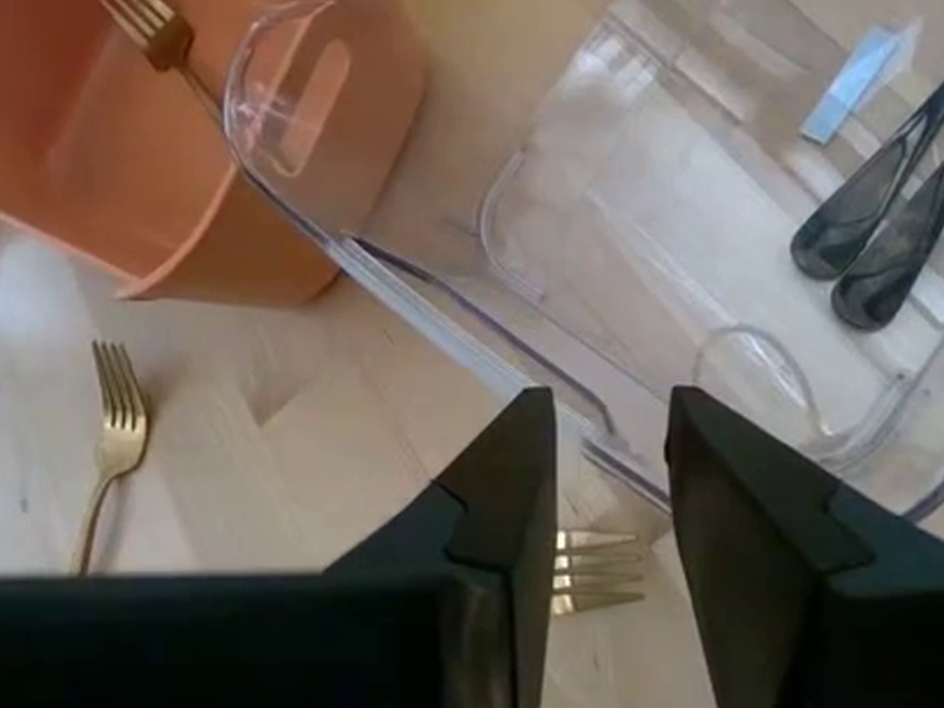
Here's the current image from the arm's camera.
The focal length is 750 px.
If the gold fork located at (123, 408) is the target, is a leftward correction in the camera view the wrong move?
Answer:
no
Suppose a robot must pull the orange tray located at (42, 128), not push it, so it lines up with the image centre. Which side of the orange tray located at (42, 128) should the gripper hold, right or left?
Answer:
right
Should the camera swing left or right to bring the gold fork located at (123, 408) toward the centre of the view?
Answer:
left
